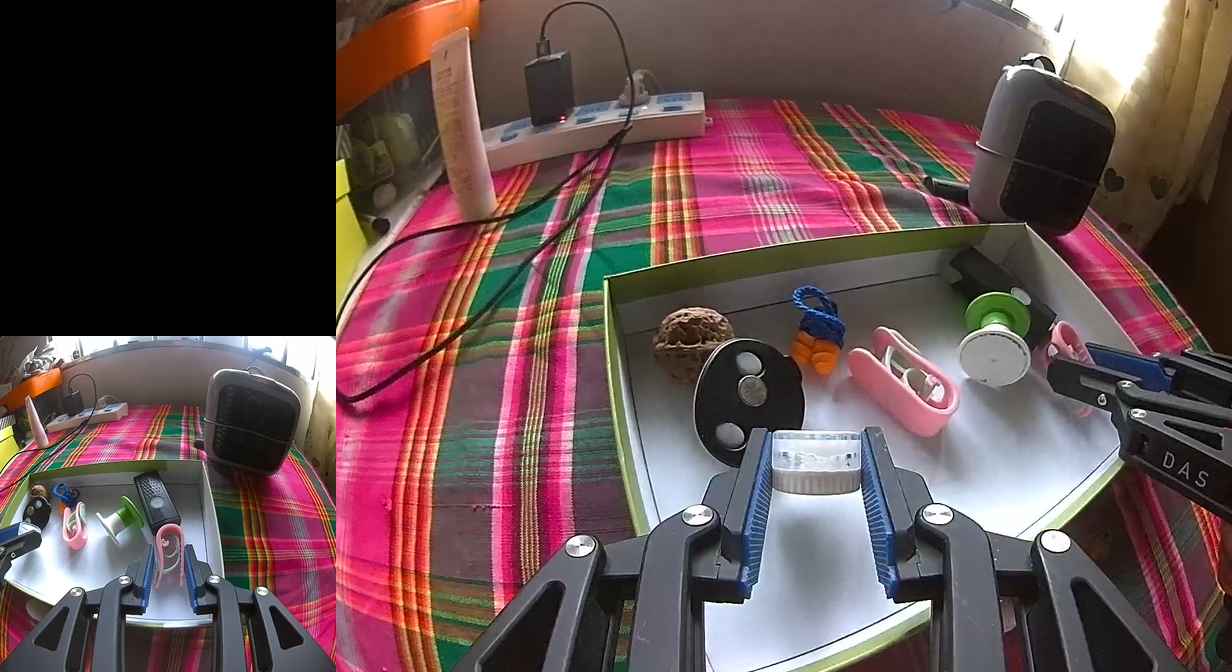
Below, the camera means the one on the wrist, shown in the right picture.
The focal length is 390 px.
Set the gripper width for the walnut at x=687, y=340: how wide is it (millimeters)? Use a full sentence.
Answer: A gripper closing on the walnut at x=687, y=340 needs an opening of about 29 millimeters.
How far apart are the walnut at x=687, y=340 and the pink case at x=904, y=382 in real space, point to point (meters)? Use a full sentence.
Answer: Taking depth into account, the walnut at x=687, y=340 and the pink case at x=904, y=382 are 0.084 meters apart.
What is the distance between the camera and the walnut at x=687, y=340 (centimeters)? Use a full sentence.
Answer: The walnut at x=687, y=340 has a depth from the camera of 13.8 centimeters.
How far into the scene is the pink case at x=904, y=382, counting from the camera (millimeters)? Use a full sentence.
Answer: The camera is separated from the pink case at x=904, y=382 by 151 millimeters.
